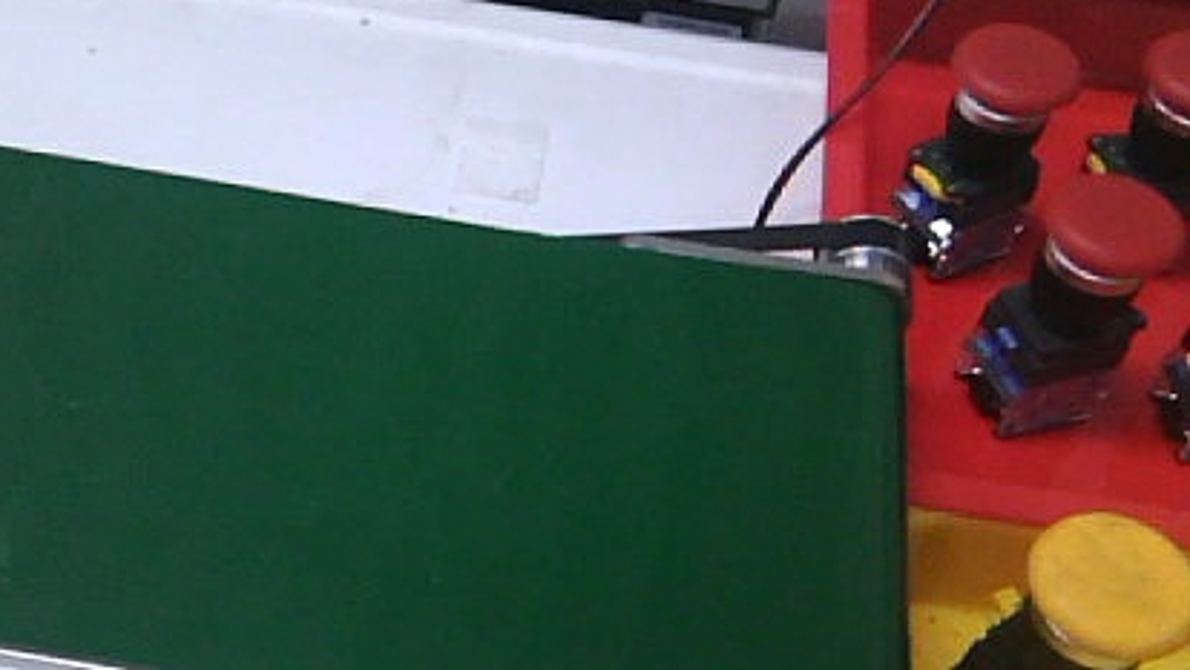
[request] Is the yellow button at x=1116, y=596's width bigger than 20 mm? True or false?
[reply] True
